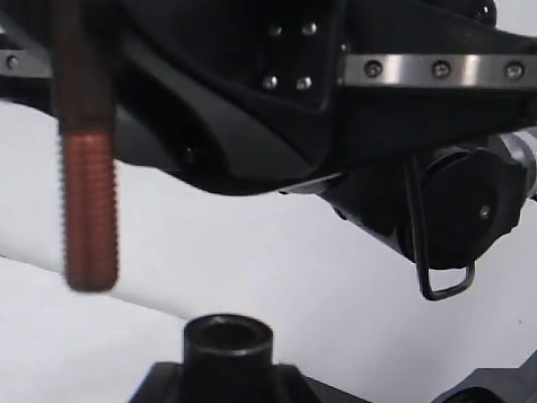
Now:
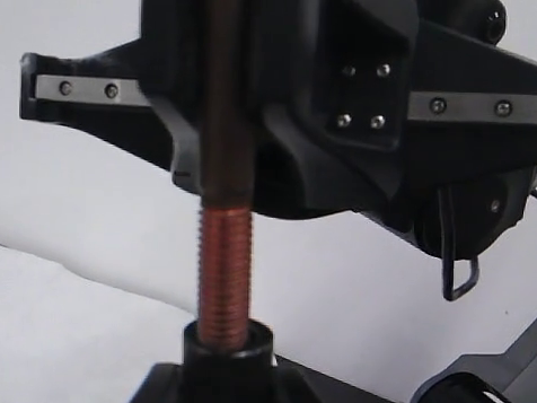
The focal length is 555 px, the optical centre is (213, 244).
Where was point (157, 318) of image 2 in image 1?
[158, 329]
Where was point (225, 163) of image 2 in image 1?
moved
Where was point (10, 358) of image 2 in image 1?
[3, 371]
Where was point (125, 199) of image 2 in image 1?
[125, 207]
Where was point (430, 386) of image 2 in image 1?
[442, 401]
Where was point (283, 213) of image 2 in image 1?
moved
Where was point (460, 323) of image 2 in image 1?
[473, 334]
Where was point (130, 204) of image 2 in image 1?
[130, 213]
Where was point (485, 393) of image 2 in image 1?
out of view
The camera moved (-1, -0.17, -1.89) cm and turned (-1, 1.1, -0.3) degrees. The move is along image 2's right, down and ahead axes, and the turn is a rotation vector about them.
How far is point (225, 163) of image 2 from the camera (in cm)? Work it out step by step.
Match in image 1: it moved, so can't triangulate
Estimated depth ~ 9.1 cm
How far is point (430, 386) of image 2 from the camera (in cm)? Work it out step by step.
Match in image 1: (442, 401)
Lens distortion: small
Without the rotation = (442, 401) rotated by (1, -1.1, 0.3) degrees = (428, 391)
Parallax in y = 391 - 386 = 5 px, too small to triangulate
Estimated depth ~ 45.4 cm
